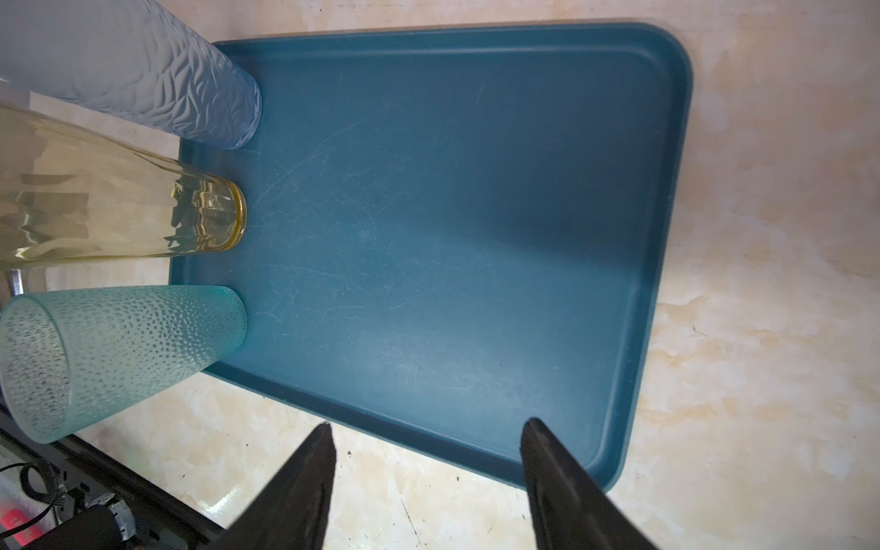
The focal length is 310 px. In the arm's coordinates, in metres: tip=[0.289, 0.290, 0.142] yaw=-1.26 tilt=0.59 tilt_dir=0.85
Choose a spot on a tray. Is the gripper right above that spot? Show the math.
Tray: pixel (453, 170)
Going straight down, the gripper lands at: (483, 345)
Gap right in the image ~ -0.019 m
Gap up in the image ~ 0.112 m
Image right, in the arm's axes = (cos(yaw), sin(yaw)) = (cos(-1.26), sin(-1.26)) = (0.306, -0.952)
Image up, in the arm's axes = (-sin(yaw), cos(yaw)) = (0.952, 0.306)
Move = gap right * image right + gap up * image up = -0.019 * (0.306, -0.952) + 0.112 * (0.952, 0.306) = (0.101, 0.052) m
Goal = tip + move = (0.289, 0.290) + (0.101, 0.052) = (0.390, 0.342) m
Length of the move = sqrt(0.101**2 + 0.052**2) = 0.114 m
Lined up (within 0.02 m)? 0.114 >= 0.02, so no
